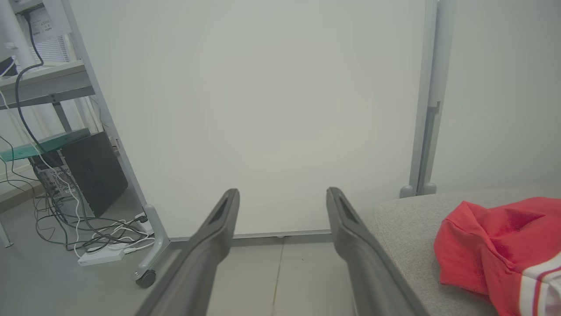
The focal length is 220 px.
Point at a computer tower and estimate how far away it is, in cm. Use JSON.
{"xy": [86, 158], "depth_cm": 132.2}
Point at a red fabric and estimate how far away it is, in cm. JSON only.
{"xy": [497, 240], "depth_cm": 21.4}
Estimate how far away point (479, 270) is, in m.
0.22
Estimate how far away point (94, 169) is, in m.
1.38
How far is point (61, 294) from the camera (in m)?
0.78
